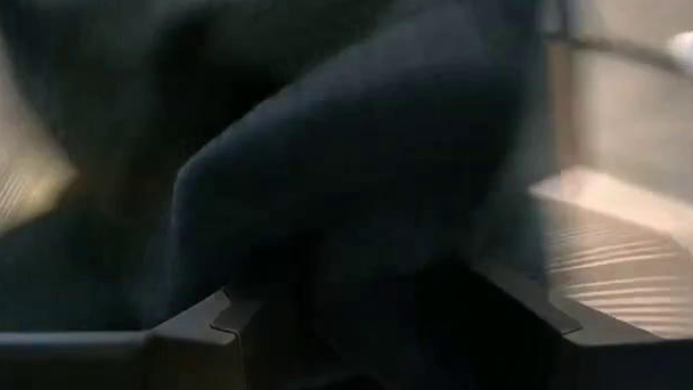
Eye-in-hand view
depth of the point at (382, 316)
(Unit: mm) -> 86 mm
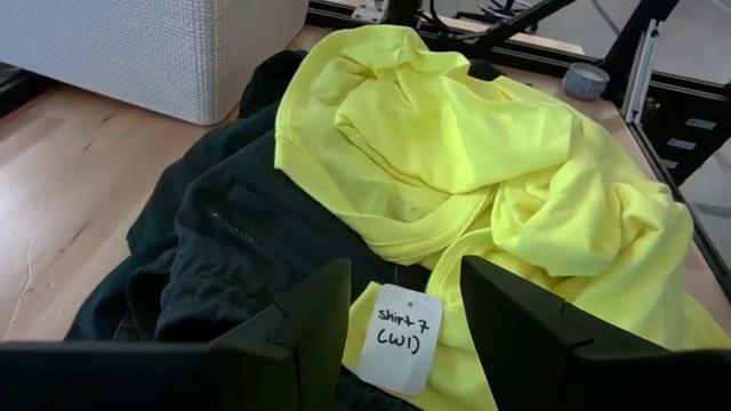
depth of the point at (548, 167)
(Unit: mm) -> 214 mm
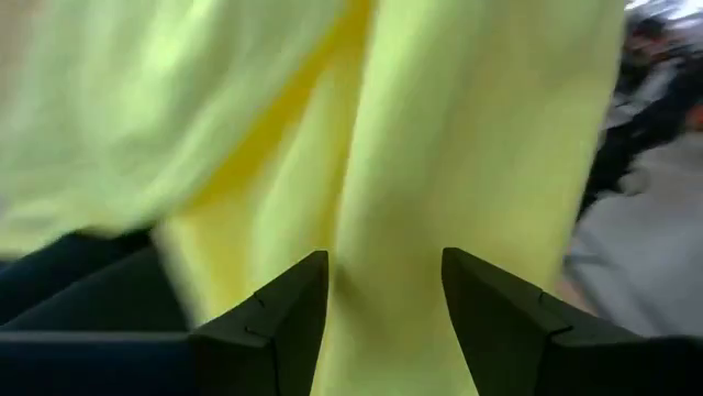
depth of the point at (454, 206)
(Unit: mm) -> 124 mm
